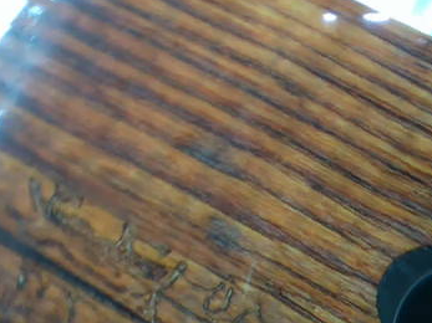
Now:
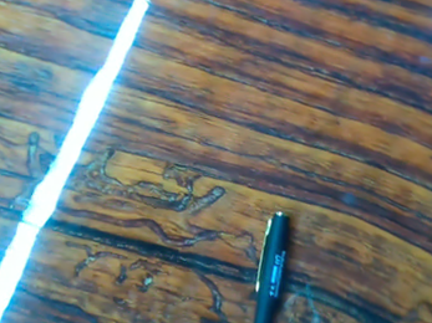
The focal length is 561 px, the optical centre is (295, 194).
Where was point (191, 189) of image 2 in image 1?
out of view
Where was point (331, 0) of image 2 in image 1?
out of view
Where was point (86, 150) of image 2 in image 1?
out of view
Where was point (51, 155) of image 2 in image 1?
out of view
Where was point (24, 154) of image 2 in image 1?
out of view
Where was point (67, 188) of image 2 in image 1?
out of view
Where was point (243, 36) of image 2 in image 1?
out of view
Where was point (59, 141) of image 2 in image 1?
out of view
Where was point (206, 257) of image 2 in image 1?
out of view
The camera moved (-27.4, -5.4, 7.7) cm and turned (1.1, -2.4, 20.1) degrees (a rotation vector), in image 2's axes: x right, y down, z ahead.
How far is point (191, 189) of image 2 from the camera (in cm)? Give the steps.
In image 1: out of view, so can't triangulate
Depth ≈ 37.0 cm
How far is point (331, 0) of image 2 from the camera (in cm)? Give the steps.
In image 1: out of view, so can't triangulate
Depth ≈ 36.1 cm
